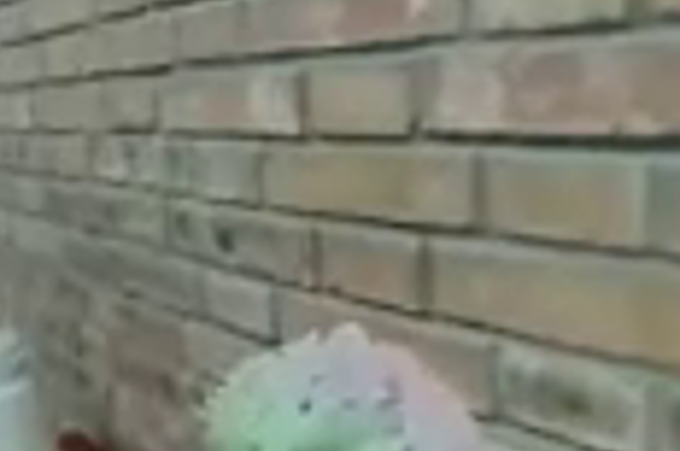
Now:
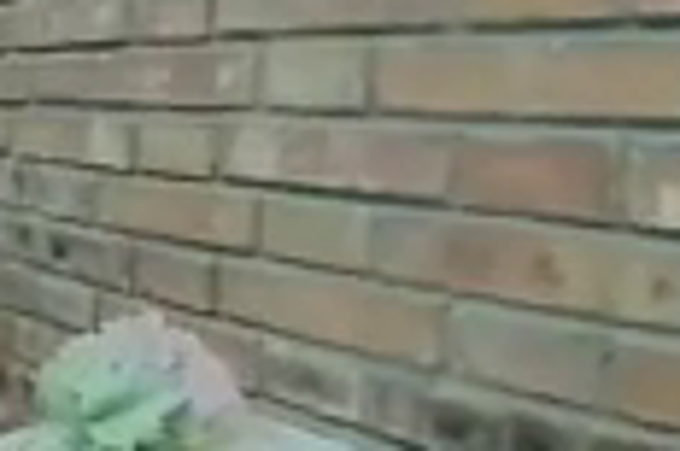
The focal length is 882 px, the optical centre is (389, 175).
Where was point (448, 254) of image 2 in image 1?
out of view
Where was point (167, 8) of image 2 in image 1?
out of view
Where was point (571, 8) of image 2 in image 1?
out of view
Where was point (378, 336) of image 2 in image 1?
[669, 341]
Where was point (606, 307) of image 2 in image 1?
out of view
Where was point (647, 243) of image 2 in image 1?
out of view
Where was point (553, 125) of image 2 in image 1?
out of view
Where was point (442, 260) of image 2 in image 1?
out of view
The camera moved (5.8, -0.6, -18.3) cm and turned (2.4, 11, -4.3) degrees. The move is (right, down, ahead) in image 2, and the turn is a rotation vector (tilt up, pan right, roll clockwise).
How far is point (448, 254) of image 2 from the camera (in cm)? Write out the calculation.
Match in image 1: out of view, so can't triangulate
Depth: about 58.3 cm
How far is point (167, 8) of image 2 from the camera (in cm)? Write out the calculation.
Match in image 1: out of view, so can't triangulate
Depth: about 75.5 cm
